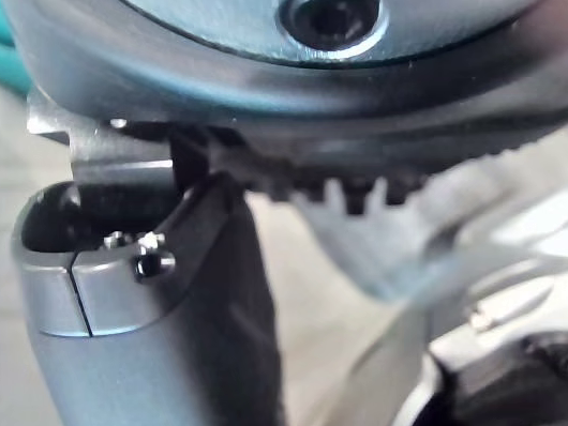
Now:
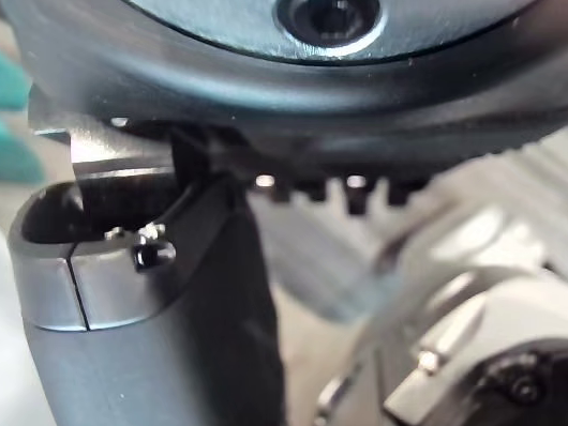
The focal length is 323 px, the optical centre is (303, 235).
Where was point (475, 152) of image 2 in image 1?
on the gripper
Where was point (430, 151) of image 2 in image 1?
on the gripper
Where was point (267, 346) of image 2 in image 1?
on the gripper
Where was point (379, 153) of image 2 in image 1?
on the gripper
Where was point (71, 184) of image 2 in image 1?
on the gripper
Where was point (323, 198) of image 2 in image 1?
on the gripper
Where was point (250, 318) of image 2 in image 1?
on the gripper
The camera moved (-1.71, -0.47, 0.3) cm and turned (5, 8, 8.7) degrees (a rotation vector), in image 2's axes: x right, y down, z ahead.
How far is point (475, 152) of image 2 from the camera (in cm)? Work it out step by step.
Same point in image 1: it moves with the camera, so can't triangulate
Depth ≈ 6.4 cm
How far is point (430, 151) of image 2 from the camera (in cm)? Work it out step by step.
Same point in image 1: it moves with the camera, so can't triangulate
Depth ≈ 6.3 cm
